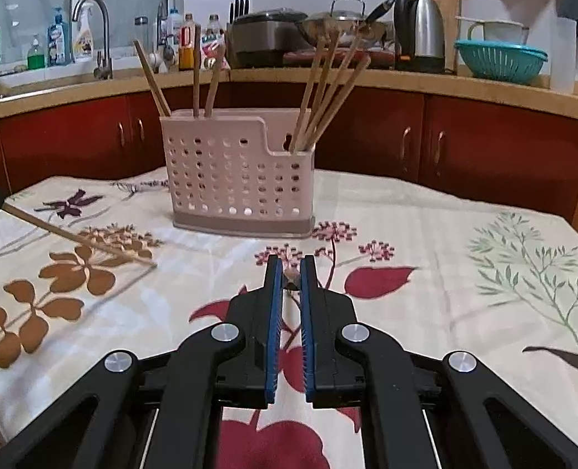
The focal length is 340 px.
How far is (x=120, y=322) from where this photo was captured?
27.5 centimetres

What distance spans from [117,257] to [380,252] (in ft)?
1.00

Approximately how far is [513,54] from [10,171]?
139.0 cm

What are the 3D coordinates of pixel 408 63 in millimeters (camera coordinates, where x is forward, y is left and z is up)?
(779, -319, 440)

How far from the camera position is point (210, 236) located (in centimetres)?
42.2

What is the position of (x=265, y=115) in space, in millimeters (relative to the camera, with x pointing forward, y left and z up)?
(405, 30, 146)

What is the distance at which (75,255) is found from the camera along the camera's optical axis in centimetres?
36.7

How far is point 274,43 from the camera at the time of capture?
3.616ft

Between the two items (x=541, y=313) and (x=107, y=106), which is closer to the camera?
(x=541, y=313)

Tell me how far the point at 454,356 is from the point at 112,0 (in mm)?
1895

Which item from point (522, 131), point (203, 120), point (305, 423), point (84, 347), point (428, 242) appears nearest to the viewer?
point (305, 423)

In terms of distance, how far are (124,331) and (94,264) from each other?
13.1 centimetres

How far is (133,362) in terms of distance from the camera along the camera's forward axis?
0.233 ft

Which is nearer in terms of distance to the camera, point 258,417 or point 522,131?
point 258,417

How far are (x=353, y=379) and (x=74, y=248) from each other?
42.0cm

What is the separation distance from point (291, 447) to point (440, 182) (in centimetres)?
66.4

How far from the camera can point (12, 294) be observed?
0.927 feet

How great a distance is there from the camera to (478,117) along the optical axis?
584mm

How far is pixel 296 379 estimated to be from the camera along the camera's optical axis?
0.23 meters

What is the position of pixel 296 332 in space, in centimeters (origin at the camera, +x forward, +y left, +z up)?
(27.4, -0.6, -8.1)

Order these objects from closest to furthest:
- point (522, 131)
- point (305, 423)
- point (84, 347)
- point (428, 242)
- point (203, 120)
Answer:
point (305, 423) → point (84, 347) → point (203, 120) → point (428, 242) → point (522, 131)

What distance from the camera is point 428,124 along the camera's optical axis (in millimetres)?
668

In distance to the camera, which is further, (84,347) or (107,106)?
(107,106)
